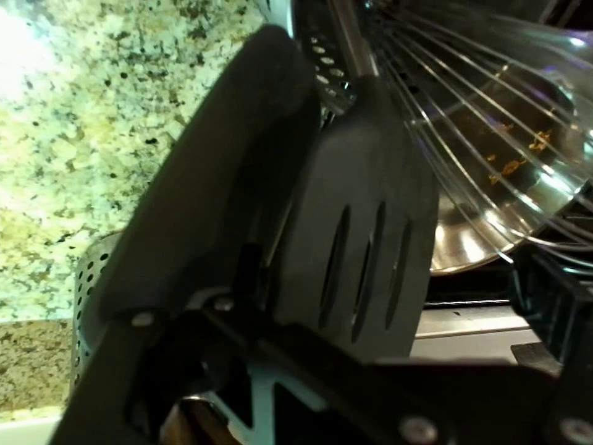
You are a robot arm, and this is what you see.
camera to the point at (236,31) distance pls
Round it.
34 centimeters

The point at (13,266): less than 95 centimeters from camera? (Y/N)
Y

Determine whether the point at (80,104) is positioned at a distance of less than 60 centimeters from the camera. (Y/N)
Y

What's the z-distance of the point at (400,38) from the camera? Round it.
37 centimeters

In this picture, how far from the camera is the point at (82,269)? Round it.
42 centimeters

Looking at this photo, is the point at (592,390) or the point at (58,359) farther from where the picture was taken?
The point at (58,359)

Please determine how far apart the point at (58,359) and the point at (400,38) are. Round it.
44 centimeters

